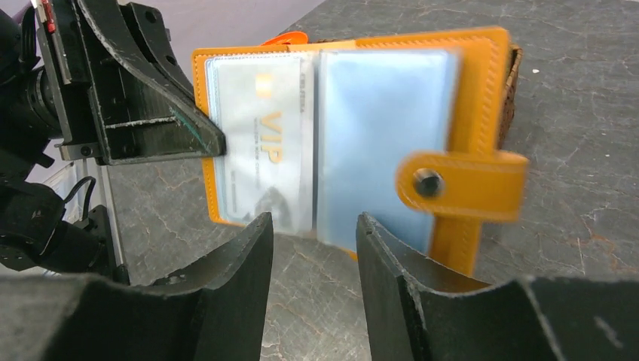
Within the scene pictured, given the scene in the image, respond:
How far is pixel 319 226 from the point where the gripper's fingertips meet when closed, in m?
0.018

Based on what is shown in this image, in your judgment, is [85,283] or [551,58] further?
[551,58]

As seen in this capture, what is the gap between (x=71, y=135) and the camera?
193 millimetres

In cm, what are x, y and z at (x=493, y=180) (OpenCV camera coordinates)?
(6.0, 0.0, 11.1)

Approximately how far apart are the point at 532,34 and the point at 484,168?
41.9 centimetres

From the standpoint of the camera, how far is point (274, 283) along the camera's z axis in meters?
0.345

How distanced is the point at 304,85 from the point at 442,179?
7.5 cm

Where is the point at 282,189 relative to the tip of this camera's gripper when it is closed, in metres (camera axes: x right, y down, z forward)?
(-0.017, -0.013, 0.022)

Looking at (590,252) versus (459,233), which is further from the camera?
(590,252)

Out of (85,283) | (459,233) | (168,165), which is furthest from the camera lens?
(168,165)

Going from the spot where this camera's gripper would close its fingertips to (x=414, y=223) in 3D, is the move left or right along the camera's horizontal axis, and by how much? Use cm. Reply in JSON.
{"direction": "right", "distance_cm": 4.2}

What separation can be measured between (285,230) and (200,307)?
0.410ft

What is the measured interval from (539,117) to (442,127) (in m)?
0.298

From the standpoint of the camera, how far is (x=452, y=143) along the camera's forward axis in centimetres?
12.4

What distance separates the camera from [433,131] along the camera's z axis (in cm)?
12.3

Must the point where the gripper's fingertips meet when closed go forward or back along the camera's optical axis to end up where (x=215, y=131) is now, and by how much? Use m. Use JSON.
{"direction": "forward", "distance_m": 0.028}

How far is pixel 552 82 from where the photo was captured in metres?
0.365

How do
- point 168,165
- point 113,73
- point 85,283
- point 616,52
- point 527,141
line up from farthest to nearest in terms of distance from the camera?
1. point 168,165
2. point 616,52
3. point 527,141
4. point 113,73
5. point 85,283

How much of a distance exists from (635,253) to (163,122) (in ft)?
1.158

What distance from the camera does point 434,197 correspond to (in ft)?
0.397

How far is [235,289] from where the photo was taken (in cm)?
7.7

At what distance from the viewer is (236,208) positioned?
0.620ft

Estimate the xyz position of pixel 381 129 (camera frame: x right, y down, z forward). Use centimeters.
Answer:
(2.6, -2.1, 13.4)

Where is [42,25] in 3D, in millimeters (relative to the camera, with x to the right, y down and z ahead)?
(-156, -89, 184)

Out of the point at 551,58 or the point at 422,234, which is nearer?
the point at 422,234

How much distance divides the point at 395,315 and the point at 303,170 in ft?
0.339

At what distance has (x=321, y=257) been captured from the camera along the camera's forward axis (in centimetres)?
34.3
